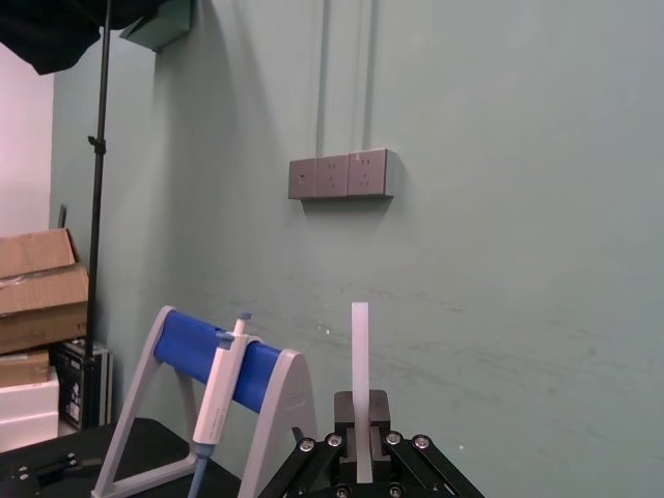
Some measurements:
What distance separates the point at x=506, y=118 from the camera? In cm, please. 65.0 cm
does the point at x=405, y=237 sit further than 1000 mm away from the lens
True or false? false
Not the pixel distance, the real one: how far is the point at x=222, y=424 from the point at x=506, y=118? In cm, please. 60.3 cm
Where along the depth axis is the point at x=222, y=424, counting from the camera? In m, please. 0.444 m
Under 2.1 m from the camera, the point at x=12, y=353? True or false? true
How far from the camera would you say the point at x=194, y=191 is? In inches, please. 48.9 in
